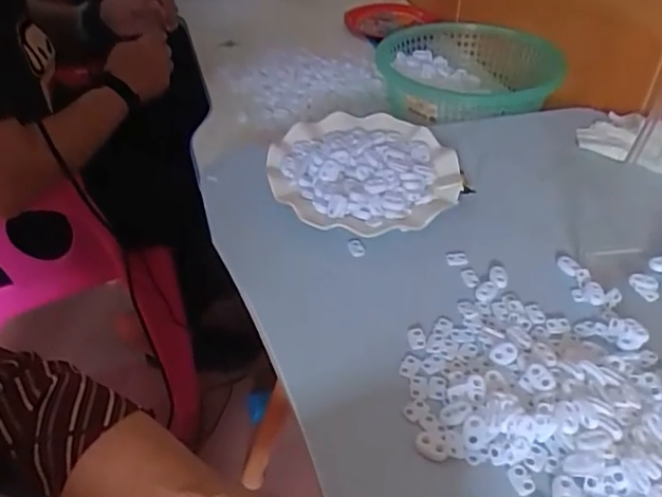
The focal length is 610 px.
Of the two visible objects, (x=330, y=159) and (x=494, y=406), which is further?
(x=330, y=159)

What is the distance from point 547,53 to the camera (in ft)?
2.996

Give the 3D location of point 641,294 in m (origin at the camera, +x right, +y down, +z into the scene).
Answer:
(0.254, 0.038, 0.499)

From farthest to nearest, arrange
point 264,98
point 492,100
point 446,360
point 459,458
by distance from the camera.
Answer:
point 264,98 → point 492,100 → point 446,360 → point 459,458

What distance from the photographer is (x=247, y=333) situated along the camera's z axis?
126.3 centimetres

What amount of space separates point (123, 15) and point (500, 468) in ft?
2.756

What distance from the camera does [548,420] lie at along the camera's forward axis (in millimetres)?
404

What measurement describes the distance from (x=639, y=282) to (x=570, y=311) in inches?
2.65

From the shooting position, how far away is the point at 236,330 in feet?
4.166

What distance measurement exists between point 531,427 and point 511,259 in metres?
0.182

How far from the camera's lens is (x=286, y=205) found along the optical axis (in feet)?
1.812

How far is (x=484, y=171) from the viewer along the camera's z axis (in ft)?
2.034

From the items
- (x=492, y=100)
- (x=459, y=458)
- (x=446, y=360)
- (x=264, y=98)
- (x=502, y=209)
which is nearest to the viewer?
(x=459, y=458)

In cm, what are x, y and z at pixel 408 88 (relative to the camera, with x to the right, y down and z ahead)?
(10.1, -20.8, 79.1)

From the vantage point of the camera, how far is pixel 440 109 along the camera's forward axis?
77.3 centimetres

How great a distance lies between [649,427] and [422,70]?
0.647 metres

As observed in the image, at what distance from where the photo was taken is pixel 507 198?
1.924 feet

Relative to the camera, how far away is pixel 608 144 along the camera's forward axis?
67.6 centimetres

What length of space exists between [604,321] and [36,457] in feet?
1.359

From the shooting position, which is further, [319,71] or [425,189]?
[319,71]

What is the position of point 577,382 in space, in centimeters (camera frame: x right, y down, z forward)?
(17.3, 9.3, 42.6)

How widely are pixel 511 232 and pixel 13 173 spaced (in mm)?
584

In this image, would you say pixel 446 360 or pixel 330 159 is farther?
pixel 330 159
